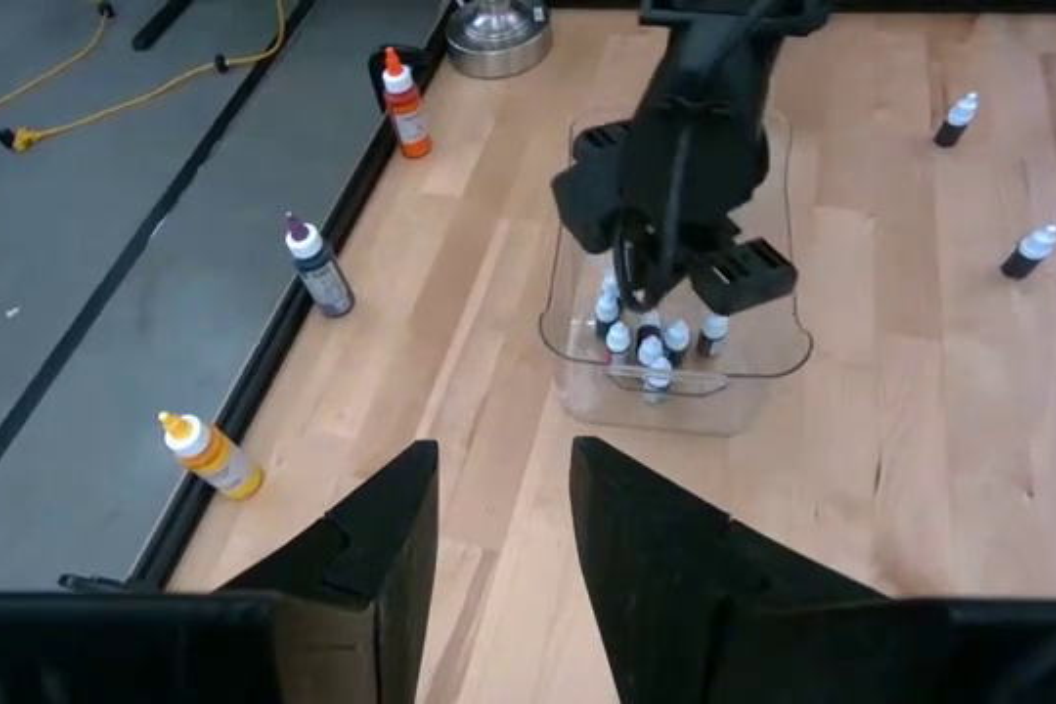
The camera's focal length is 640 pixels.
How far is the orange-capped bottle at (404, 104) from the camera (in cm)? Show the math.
True span ≈ 11.5 cm
Opposite edges: (390, 47), (417, 157)
Apparent span = sqrt((417 - 390)^2 + (157 - 47)^2) = 113 px
Distance from the camera = focal length * true span / apparent span = 640 * 11.5 / 113 = 65.1 cm
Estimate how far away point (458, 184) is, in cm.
66.2
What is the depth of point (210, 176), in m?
2.21
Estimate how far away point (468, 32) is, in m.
0.75
